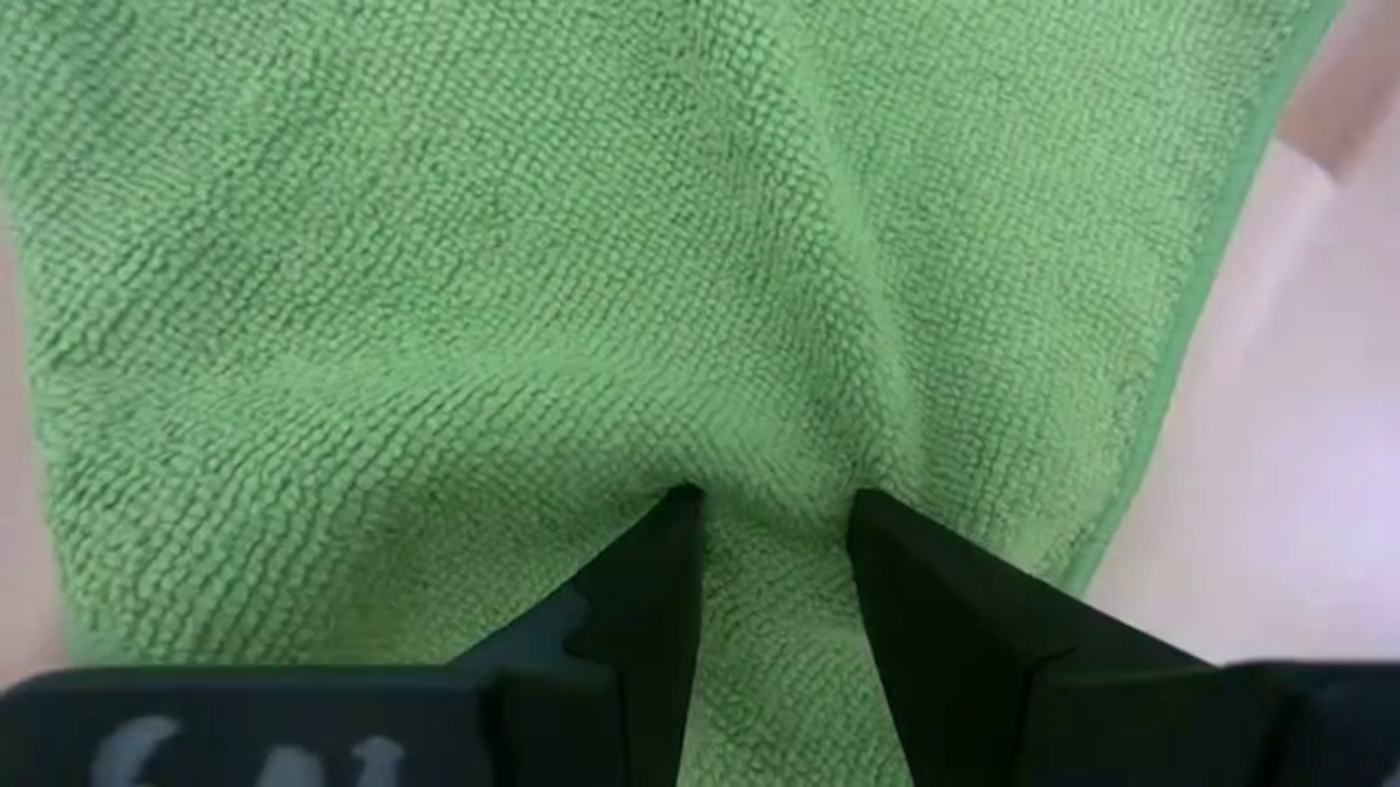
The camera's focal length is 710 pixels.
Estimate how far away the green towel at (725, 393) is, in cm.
10.5
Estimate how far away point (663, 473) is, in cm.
10.6
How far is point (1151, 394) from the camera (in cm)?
11.9
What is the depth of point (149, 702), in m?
0.035
